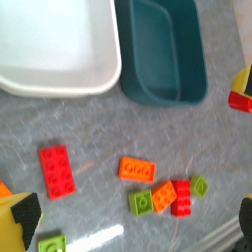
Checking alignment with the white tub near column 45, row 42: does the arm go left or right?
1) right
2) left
2
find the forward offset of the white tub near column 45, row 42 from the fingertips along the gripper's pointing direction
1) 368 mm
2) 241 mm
2
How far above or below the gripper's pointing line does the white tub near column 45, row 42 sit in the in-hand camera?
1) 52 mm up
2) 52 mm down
1
